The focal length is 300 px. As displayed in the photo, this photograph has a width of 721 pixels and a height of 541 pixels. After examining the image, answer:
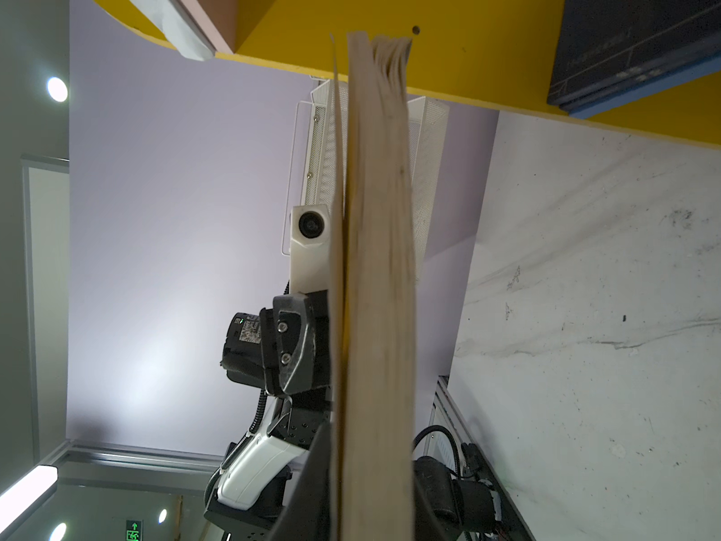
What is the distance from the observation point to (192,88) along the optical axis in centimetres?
63.6

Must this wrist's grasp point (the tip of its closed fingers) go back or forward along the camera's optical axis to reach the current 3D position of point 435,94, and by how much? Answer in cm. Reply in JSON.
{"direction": "forward", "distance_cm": 13.2}

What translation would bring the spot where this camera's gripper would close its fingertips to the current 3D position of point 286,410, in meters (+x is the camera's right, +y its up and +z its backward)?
(-0.079, -0.095, -0.240)

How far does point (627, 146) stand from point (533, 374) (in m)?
0.30

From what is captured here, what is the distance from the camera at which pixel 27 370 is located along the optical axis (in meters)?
0.94

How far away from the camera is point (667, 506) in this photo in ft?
0.88

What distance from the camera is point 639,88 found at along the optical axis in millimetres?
179

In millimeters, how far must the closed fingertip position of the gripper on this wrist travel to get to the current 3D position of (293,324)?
132

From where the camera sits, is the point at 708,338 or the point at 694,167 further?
the point at 694,167

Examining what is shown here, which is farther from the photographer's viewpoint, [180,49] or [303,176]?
[303,176]

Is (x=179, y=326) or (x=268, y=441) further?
(x=179, y=326)

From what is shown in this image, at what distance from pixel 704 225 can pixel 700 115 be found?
3.35 inches

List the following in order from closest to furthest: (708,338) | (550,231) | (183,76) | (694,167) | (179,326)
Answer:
(708,338), (694,167), (550,231), (183,76), (179,326)

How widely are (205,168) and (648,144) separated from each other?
74.2 cm

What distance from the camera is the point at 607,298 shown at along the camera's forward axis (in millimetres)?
346

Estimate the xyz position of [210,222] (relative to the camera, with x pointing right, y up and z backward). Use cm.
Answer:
(-34.8, 10.5, -69.1)

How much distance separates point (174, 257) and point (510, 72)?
0.74 meters

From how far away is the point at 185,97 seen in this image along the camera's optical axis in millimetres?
639

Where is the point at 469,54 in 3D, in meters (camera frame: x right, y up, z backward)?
(0.080, 0.149, -0.220)

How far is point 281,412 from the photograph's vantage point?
13.57 inches

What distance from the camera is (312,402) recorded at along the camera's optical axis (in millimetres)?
326

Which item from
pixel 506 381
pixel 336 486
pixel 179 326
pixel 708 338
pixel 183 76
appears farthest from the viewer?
pixel 179 326

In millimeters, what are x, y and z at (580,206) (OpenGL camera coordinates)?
(286, 79, -400)

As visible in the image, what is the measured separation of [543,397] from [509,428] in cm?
9.7

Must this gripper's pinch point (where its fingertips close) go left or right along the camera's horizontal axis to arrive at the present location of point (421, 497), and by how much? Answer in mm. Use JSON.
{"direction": "right", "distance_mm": 17}

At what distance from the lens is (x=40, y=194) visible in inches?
32.48

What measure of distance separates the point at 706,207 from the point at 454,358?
52.5cm
